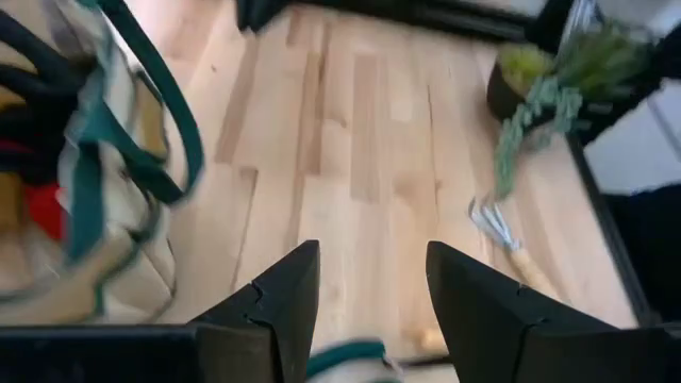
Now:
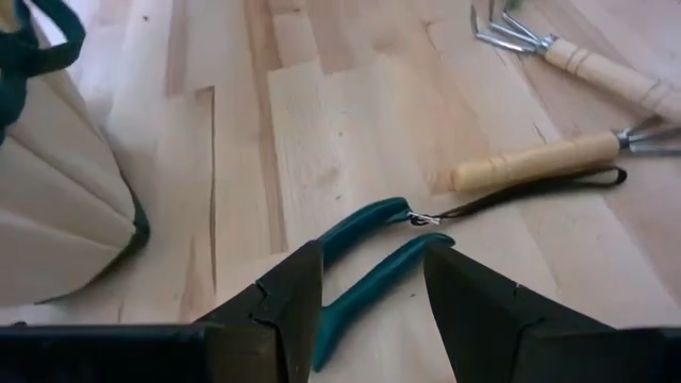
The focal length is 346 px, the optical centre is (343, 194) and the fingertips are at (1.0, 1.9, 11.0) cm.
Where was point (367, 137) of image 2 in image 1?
[368, 273]
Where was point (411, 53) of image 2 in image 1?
[419, 209]
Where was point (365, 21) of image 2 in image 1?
[395, 161]
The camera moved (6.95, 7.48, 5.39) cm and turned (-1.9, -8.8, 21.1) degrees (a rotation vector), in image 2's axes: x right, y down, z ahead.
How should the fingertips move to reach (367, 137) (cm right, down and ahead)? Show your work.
Same point in image 1: (368, 273)
Lens distortion: small
Without the rotation = (368, 273) rotated by (1.9, 8.8, -21.1) degrees = (447, 239)
Shift in y = 239 - 137 = 102 px
Pixels from centre = 239 - 194 = 45 px
Depth = (focal length * move down - pixels from centre * move ahead) / shift = (346 * 7.48 - 45 * 5.39) / 102 = (2588.08 - 242.55) / 102 = 2345.53 / 102 = 23.0 cm
Right of the camera = (x - centre x) * depth / focal length = (367 - 343) * 23.0 / 346 = 1.6 cm
Down from the camera = (y - centre y) * depth / focal length = (137 - 194) * 23.0 / 346 = -3.8 cm
From the fingertips = (right, down, depth) - fingertips = (1.6, -3.8, 23.0) - (1.0, 1.9, 11.0) = (0.6, -5.7, 12.0) cm
Would closing now pinch that exact spot? no
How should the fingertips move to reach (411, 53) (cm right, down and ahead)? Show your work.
Same point in image 1: (419, 209)
Lens distortion: small
Without the rotation = (419, 209) rotated by (1.9, 8.8, -21.1) degrees = (474, 158)
Shift in y = 158 - 53 = 105 px
Pixels from centre = 158 - 194 = -36 px
Depth = (focal length * move down - pixels from centre * move ahead) / shift = (346 * 7.48 - (-36) * 5.39) / 105 = (2588.08 - (-194.04)) / 105 = 2782.12 / 105 = 26.5 cm
Right of the camera = (x - centre x) * depth / focal length = (411 - 343) * 26.5 / 346 = 5.2 cm
Down from the camera = (y - centre y) * depth / focal length = (53 - 194) * 26.5 / 346 = -10.8 cm
From the fingertips = (right, down, depth) - fingertips = (5.2, -10.8, 26.5) - (1.0, 1.9, 11.0) = (4.2, -12.7, 15.5) cm
Would closing now pinch that exact spot? no
